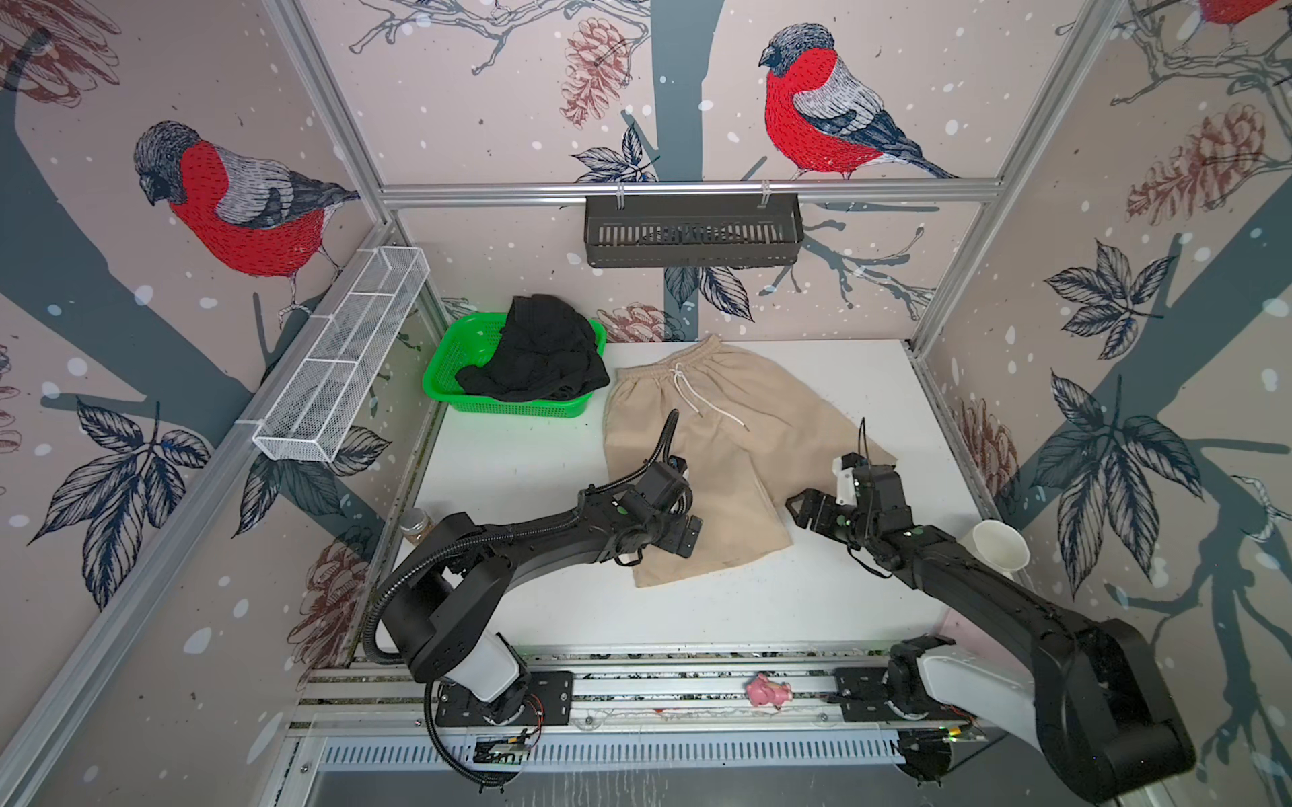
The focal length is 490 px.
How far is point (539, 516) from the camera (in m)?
0.56
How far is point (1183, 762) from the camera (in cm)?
40.4
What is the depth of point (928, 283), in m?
1.13
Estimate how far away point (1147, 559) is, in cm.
67.0
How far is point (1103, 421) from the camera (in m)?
0.73
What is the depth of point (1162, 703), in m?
0.41
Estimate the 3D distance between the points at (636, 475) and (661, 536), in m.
0.13
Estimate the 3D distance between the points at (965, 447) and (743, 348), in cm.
54.3
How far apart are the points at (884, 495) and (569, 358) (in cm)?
69.4
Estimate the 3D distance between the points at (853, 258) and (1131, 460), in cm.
61.1
